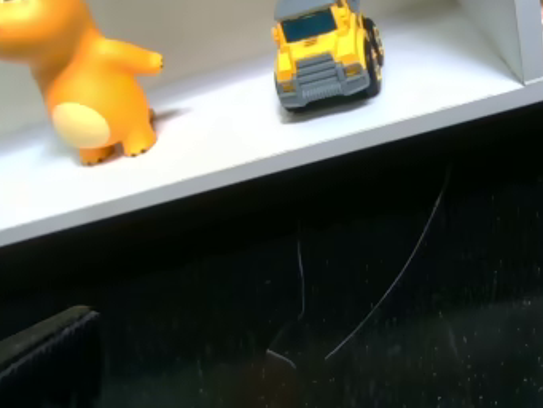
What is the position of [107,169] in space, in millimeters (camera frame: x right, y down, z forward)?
(-114, -24, 376)

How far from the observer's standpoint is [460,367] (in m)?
0.248

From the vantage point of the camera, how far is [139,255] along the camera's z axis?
44.3 centimetres

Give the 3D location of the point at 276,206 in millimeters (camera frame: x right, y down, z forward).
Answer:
(5, 2, 426)

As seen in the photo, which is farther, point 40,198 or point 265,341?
point 40,198

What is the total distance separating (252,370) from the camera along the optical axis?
0.976 feet

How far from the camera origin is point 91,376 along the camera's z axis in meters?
0.100

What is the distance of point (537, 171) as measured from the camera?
34.0 cm

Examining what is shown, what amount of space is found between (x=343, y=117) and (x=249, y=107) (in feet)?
0.295

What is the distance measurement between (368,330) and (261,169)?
0.366 feet

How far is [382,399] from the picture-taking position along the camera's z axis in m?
0.251

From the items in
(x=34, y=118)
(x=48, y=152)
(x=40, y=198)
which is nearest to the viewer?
(x=40, y=198)

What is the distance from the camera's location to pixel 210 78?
459mm

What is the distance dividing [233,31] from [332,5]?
19.0 centimetres

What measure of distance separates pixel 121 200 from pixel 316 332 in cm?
14.5

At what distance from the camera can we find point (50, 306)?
430mm

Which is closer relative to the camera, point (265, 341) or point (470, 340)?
point (470, 340)

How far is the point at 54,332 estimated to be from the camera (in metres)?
0.092

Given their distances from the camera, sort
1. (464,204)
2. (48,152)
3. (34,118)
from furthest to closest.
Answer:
(34,118), (48,152), (464,204)

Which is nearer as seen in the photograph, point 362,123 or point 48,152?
point 362,123

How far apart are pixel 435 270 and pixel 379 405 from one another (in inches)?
3.63

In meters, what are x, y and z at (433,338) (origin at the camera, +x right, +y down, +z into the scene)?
(0.086, 0.071, 0.268)

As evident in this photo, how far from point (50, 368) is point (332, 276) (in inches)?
10.28
